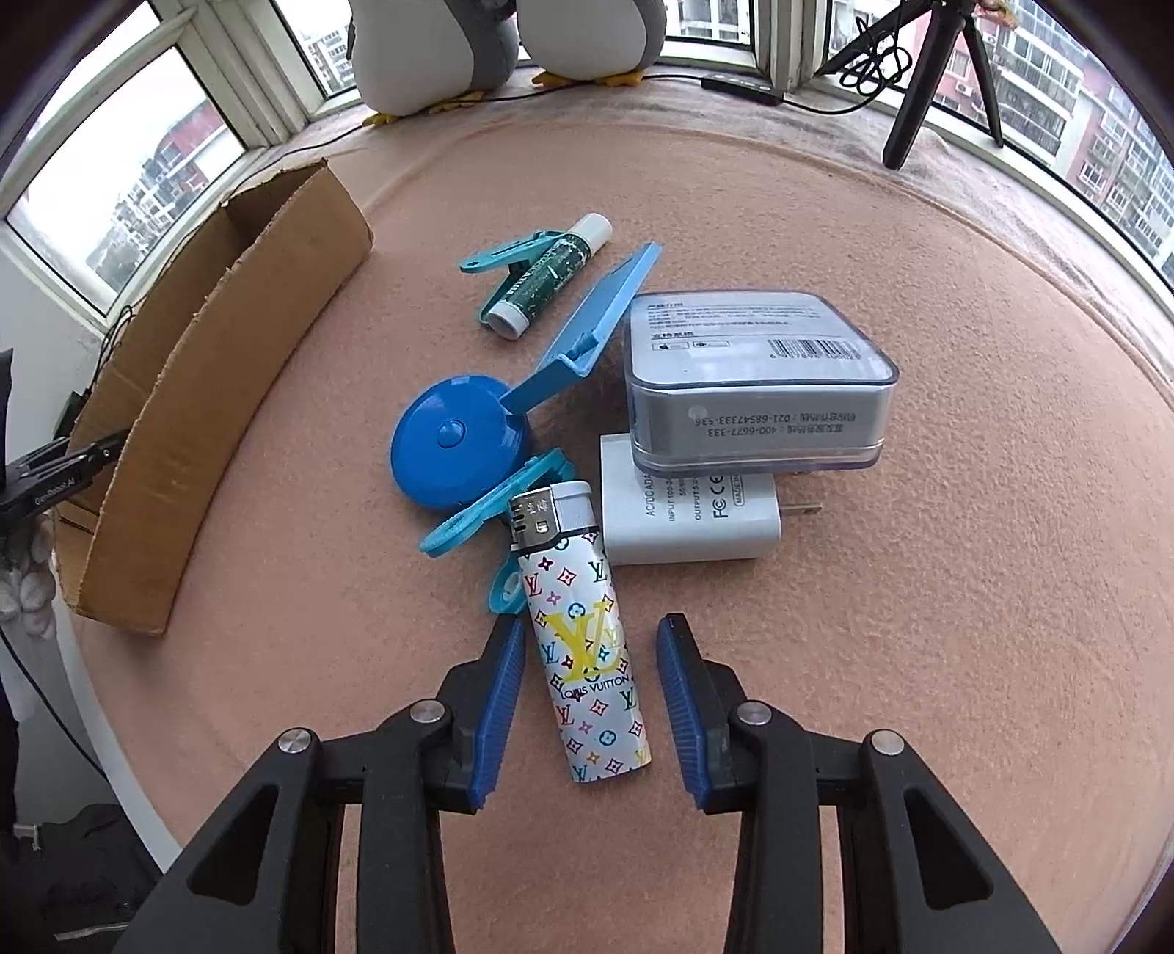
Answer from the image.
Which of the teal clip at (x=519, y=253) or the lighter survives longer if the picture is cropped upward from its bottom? The teal clip
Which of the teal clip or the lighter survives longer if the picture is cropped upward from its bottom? The teal clip
